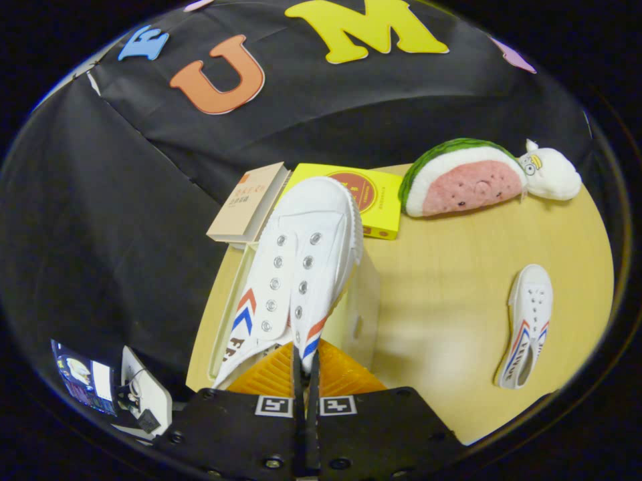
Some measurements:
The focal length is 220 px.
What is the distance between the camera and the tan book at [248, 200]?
20.3 in or so.
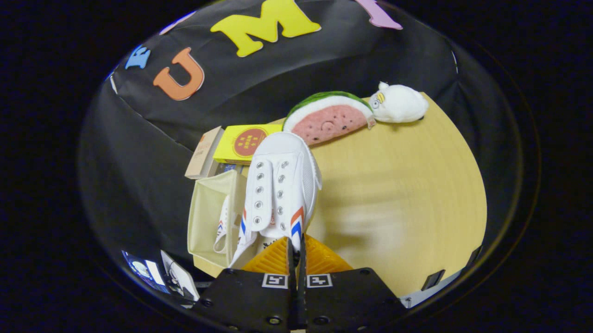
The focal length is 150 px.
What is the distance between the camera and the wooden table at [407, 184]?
8.0 in or so.
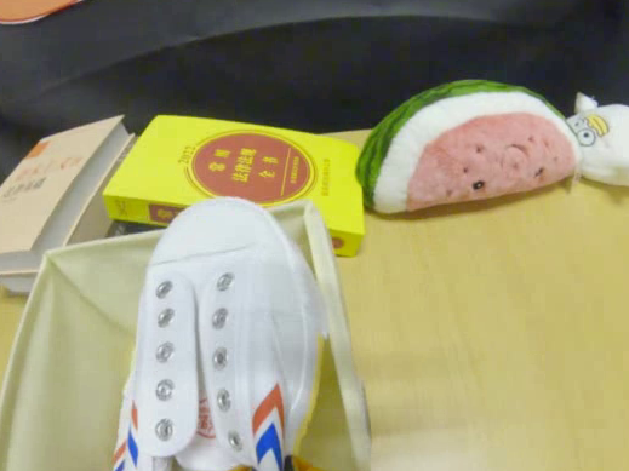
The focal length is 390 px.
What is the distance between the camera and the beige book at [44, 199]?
11.8 in or so.
